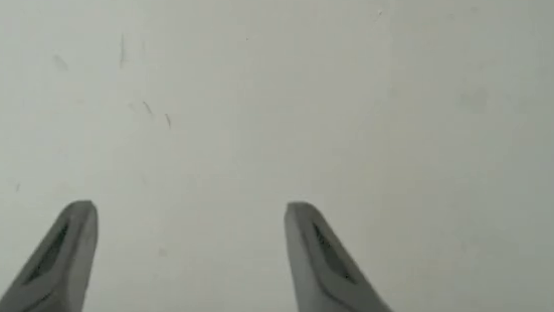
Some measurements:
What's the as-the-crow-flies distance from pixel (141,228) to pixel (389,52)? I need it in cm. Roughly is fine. Straight line: 29 cm.
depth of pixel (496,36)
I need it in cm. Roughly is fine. The depth is 41 cm.
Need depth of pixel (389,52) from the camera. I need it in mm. Estimated at 416 mm.
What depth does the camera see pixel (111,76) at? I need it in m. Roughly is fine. Somewhere near 0.43 m.
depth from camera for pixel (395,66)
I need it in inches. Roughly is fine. I'd say 17 in.
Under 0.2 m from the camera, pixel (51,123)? No.
